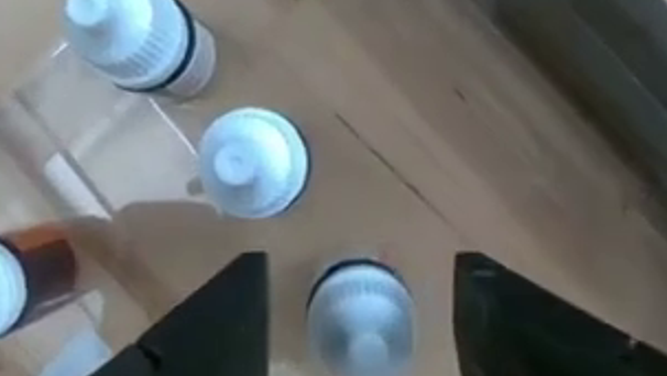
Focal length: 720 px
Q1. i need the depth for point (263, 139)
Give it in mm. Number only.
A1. 104

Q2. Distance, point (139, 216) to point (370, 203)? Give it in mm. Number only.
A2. 48

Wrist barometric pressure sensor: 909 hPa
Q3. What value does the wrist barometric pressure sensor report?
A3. The wrist barometric pressure sensor reports 909 hPa.

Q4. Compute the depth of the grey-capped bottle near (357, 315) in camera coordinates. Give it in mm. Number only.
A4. 103

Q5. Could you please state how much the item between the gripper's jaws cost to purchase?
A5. The purchase price of that item cannot be determined from the photo.

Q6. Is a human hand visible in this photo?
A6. No, no human hand is visible in the photo.

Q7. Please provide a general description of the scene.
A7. Several small bottles with white caps are on a light brown, wood-like surface, and one at the left has an amber body. A clear, transparent object is also visible on the left side. Two dark gripper jaws extend into view from the bottom, with one of the capped bottles between them.

